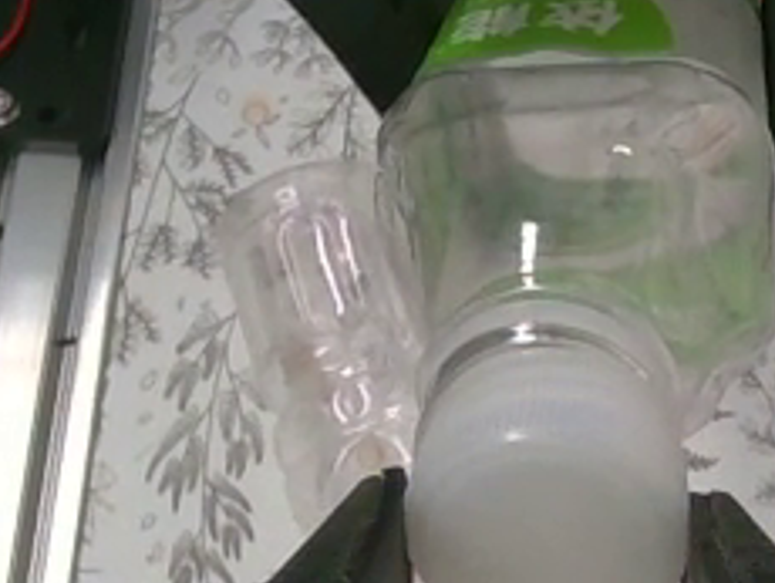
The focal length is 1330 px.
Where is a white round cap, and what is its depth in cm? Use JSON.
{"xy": [550, 490], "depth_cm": 13.9}
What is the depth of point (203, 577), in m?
0.417
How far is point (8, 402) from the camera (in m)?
0.431
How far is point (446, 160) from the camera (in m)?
0.179
